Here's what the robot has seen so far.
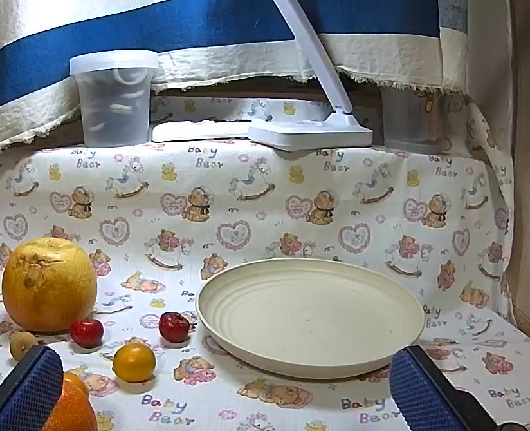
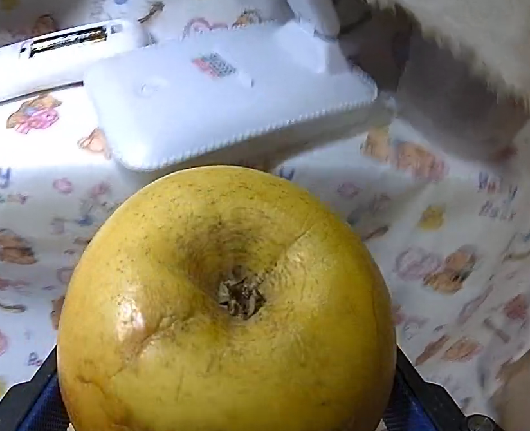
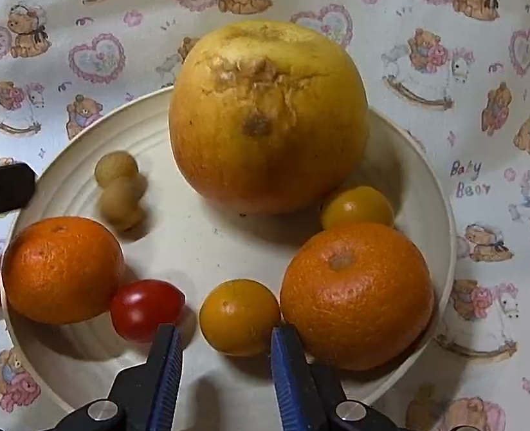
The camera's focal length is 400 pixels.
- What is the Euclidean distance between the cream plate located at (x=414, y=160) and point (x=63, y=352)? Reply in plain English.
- About 17.2 centimetres.
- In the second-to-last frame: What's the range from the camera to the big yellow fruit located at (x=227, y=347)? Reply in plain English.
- The big yellow fruit located at (x=227, y=347) sits about 6.7 centimetres away.
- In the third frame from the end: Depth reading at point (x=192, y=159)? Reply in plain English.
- It's roughly 39.9 centimetres from the lens.
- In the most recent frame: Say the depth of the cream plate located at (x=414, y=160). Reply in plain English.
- I'd say 17.2 centimetres.
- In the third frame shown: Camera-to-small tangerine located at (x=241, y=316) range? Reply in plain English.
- Approximately 11.9 centimetres.
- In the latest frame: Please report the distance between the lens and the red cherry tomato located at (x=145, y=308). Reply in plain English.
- 13.1 centimetres.
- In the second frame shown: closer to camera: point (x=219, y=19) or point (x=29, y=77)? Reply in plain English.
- Point (x=29, y=77) is nearer the lens.
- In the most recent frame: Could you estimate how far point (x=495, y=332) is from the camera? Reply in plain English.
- Point (x=495, y=332) sits about 14.9 centimetres away.
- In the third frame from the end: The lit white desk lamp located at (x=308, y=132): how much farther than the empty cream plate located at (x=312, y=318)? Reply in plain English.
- Approximately 5.2 centimetres.
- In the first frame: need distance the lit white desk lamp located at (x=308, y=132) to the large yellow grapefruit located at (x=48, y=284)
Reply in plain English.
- Close to 27.8 centimetres.
